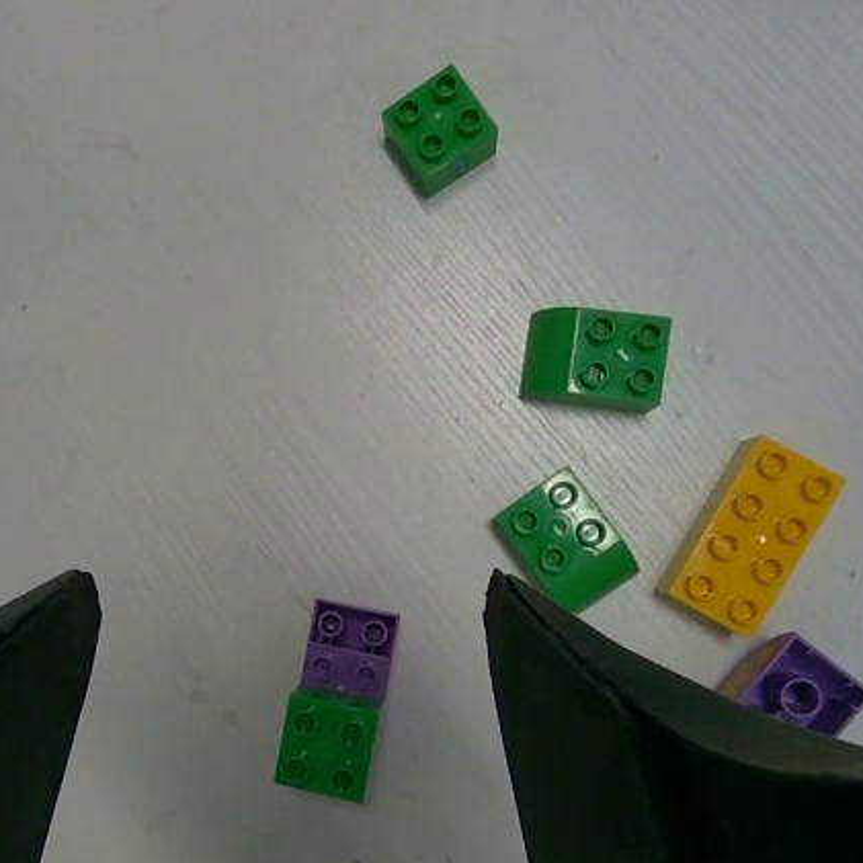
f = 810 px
From the camera's view, to which side is the small green four-stud plastic brick at pixel <558, 531> displaced from the gripper, left or right?
=> right
Which side edge of the image is the green lego at pixel <439, 132> not nearer to than the purple lego at pixel <786, 677>, left or right?
=> right
If I put my fingers on the right side of the green lego at pixel <439, 132>, from the camera's view, are they between the green lego at pixel <439, 132> and the purple lego at pixel <786, 677>?
=> yes
